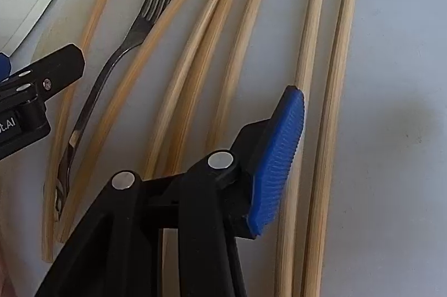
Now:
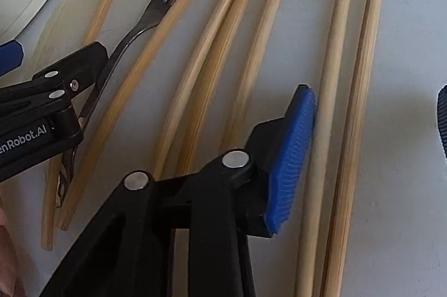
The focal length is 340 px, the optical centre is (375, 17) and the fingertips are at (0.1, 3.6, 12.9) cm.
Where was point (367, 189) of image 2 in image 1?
[343, 194]
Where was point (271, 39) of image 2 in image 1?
[248, 53]
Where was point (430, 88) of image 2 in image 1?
[402, 95]
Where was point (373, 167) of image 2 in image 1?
[349, 172]
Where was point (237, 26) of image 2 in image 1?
[216, 42]
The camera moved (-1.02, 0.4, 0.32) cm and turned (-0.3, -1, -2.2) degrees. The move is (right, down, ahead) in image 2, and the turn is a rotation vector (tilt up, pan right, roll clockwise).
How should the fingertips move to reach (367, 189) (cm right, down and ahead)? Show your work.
Match in image 1: (343, 194)
Lens distortion: too large to triangulate
Depth ≈ 11.1 cm
Right of the camera ≈ -0.3 cm
Down from the camera ≈ 6.2 cm
From the fingertips = (right, down, depth) - fingertips = (-0.3, 6.2, 11.1) - (0.1, 3.6, 12.9) = (-0.4, 2.6, -1.8) cm
Between the fingers? no
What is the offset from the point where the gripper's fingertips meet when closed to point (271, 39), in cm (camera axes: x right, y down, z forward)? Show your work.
Match in image 1: (248, 53)
Lens distortion: too large to triangulate
Depth ≈ 14.6 cm
Right of the camera = (x - centre x) · depth / focal length = (271 - 375) · 14.6 / 340 = -4.5 cm
Down from the camera = (y - centre y) · depth / focal length = (39 - 17) · 14.6 / 340 = 0.9 cm
From the fingertips = (right, down, depth) - fingertips = (-4.5, 0.9, 14.6) - (0.1, 3.6, 12.9) = (-4.6, -2.7, 1.7) cm
Between the fingers? no
